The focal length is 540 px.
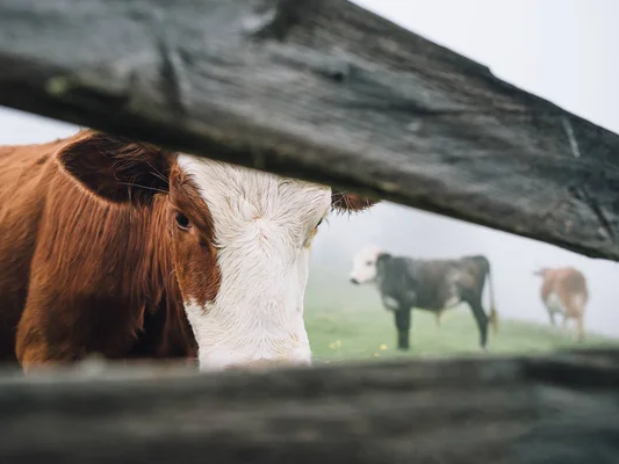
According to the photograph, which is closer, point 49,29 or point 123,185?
point 49,29

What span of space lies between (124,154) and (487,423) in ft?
5.89

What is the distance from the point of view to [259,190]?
1.82 meters

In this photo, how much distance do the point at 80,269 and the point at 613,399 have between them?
1.82 meters

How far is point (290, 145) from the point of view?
1.58ft

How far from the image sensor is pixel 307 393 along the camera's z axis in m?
0.43

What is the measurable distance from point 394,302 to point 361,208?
272 inches

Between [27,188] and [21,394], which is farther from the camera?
[27,188]

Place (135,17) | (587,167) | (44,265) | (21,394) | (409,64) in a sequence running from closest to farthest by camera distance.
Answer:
(21,394)
(135,17)
(409,64)
(587,167)
(44,265)

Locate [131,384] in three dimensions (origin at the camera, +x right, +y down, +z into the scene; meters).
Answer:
(-0.13, 0.11, 0.38)

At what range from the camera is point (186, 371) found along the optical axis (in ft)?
1.35

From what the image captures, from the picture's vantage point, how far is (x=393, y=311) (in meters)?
9.41

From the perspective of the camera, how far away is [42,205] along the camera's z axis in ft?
7.05

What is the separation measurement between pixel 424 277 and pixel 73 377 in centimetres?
922

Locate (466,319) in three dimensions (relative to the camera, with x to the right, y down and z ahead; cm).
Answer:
(341, 191, 1182)

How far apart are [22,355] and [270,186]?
1.15 m

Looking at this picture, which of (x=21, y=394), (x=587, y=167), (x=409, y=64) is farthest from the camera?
(x=587, y=167)

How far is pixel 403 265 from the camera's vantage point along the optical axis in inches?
373

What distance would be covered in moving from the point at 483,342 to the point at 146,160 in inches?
339

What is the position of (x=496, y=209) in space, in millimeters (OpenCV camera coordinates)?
(197, -24, 575)

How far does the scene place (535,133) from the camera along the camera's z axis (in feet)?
2.00

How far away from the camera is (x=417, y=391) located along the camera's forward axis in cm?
46

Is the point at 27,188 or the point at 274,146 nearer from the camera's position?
the point at 274,146
